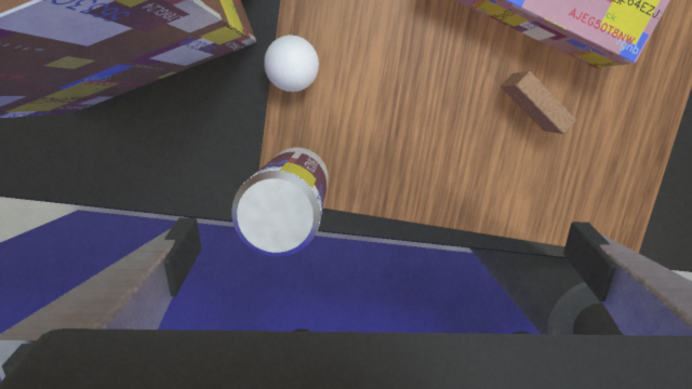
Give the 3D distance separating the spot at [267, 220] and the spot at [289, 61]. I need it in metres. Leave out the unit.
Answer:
0.134
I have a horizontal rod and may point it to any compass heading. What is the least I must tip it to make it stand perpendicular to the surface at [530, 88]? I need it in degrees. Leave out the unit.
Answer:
89
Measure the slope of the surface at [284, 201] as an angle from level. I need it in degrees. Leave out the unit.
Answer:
0
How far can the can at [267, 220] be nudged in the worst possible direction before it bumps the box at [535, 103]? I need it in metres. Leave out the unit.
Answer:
0.162
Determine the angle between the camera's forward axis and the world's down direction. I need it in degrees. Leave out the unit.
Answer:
12
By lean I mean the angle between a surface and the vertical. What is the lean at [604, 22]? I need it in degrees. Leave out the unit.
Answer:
90
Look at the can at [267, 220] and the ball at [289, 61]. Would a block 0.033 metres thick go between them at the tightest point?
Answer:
Yes.
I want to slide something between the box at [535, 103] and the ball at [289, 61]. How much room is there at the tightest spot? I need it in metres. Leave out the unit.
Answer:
0.152
